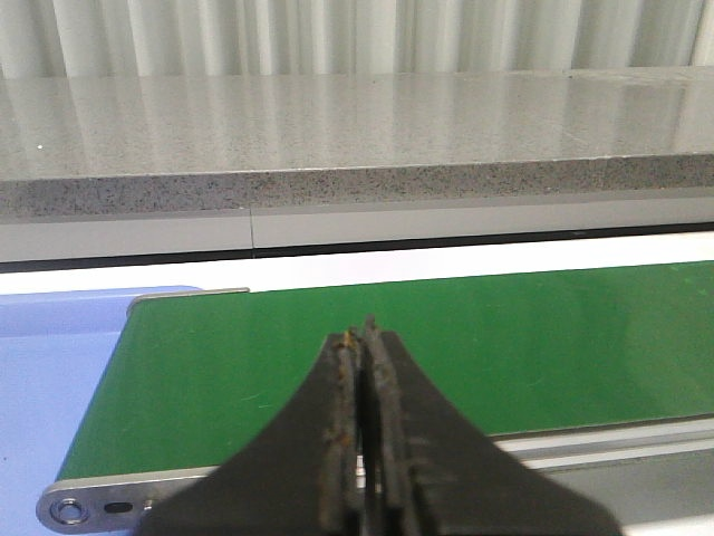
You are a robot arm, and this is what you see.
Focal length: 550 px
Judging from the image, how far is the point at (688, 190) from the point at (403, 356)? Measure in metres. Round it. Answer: Approx. 0.63 m.
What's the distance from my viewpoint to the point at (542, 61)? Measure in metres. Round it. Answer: Approx. 1.12 m.
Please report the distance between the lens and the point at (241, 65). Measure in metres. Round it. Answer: Approx. 1.06 m.
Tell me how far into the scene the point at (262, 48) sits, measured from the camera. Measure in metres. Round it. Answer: Approx. 1.03 m.
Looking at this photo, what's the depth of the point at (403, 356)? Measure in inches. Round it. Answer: Approx. 4 in.
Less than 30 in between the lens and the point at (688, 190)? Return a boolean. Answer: True
